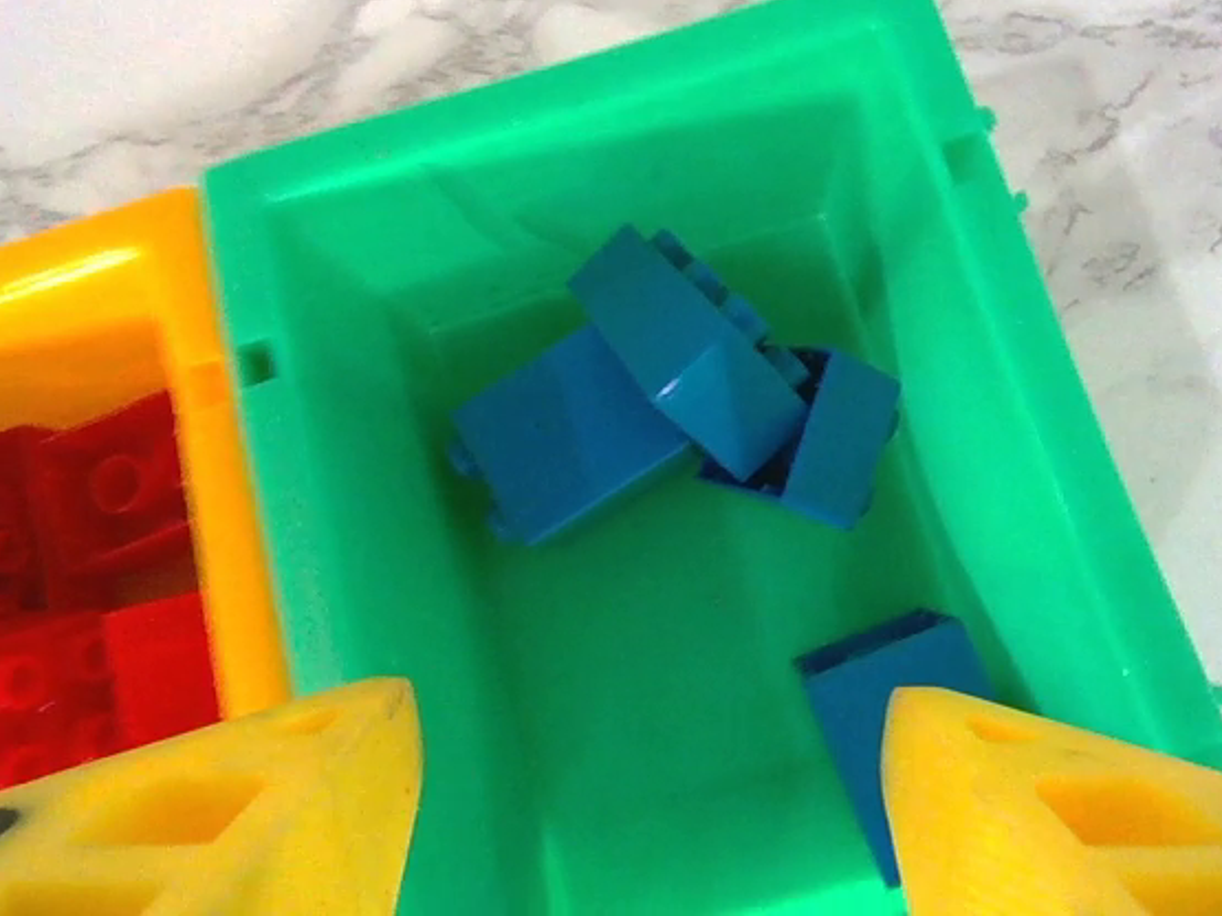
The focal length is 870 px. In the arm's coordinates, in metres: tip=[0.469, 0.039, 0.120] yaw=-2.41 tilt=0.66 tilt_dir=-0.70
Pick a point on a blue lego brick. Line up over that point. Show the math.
Blue lego brick: pixel (562, 437)
Going straight down, the gripper lands at: (704, 659)
Error right in the image: about -0.025 m
Error up in the image: about 0.044 m
Image right, in the arm's axes = (cos(yaw), sin(yaw)) = (cos(-2.41), sin(-2.41)) = (-0.744, -0.668)
Image up, in the arm's axes = (-sin(yaw), cos(yaw)) = (0.668, -0.744)
Move = error right * image right + error up * image up = -0.025 * (-0.744, -0.668) + 0.044 * (0.668, -0.744) = (0.048, -0.016) m
Goal = tip + move = (0.469, 0.039) + (0.048, -0.016) = (0.517, 0.023) m
Distance to move = sqrt(0.048^2 + (-0.016)^2) = 0.051 m
Lined up before the move (within 0.02 m)? 0.051 >= 0.02, so no
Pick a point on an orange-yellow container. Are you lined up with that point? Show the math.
Orange-yellow container: pixel (78, 320)
Going straight down, the gripper lands at: (704, 659)
Error right in the image: about -0.107 m
Error up in the image: about 0.061 m
Image right, in the arm's axes = (cos(yaw), sin(yaw)) = (cos(-2.41), sin(-2.41)) = (-0.744, -0.668)
Image up, in the arm's axes = (-sin(yaw), cos(yaw)) = (0.668, -0.744)
Move = error right * image right + error up * image up = -0.107 * (-0.744, -0.668) + 0.061 * (0.668, -0.744) = (0.120, 0.026) m
Goal = tip + move = (0.469, 0.039) + (0.120, 0.026) = (0.589, 0.065) m
Distance to move = sqrt(0.120^2 + 0.026^2) = 0.123 m
Lined up (within 0.02 m)? 0.123 >= 0.02, so no
